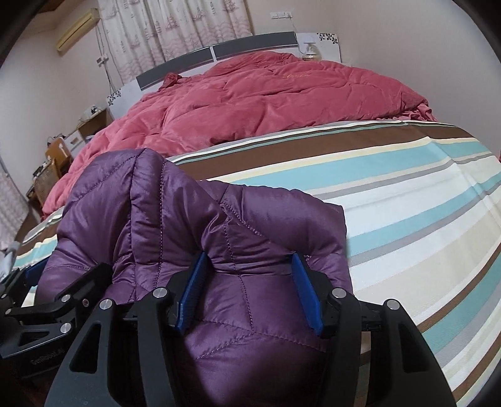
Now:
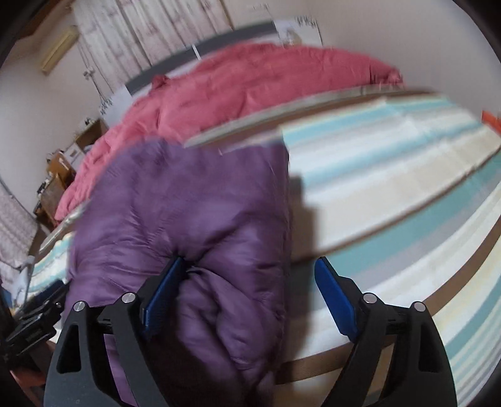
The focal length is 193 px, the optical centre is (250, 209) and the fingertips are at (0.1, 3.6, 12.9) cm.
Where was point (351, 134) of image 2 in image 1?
[400, 178]
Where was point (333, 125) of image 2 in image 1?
[379, 161]
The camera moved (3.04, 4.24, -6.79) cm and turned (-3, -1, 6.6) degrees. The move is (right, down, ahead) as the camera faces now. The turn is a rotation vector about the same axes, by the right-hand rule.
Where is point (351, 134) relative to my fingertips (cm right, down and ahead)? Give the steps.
In image 1: (400, 178)
Lens distortion: too large to triangulate
Depth ~ 23.2 cm
Right of the camera ~ 14.3 cm
Down from the camera ~ -10.6 cm
Offset = (right, down, depth) - fingertips = (14.3, -10.6, 23.2) - (0.1, 3.6, 12.9) = (14.2, -14.2, 10.3) cm
Between the fingers? no
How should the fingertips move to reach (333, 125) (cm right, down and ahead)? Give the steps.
In image 1: (379, 161)
Lens distortion: too large to triangulate
Depth ~ 25.6 cm
Right of the camera ~ 12.8 cm
Down from the camera ~ -12.8 cm
Offset = (right, down, depth) - fingertips = (12.8, -12.8, 25.6) - (0.1, 3.6, 12.9) = (12.7, -16.4, 12.7) cm
Between the fingers? no
